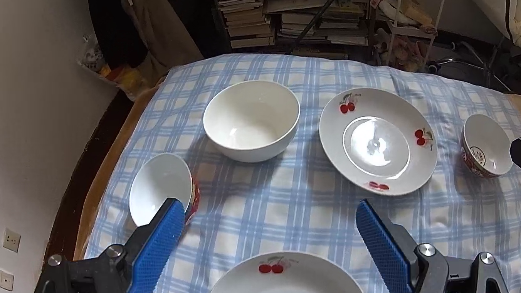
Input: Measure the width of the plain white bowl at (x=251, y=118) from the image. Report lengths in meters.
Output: 0.133 meters
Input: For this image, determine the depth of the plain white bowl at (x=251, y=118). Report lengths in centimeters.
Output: 38.1 centimeters
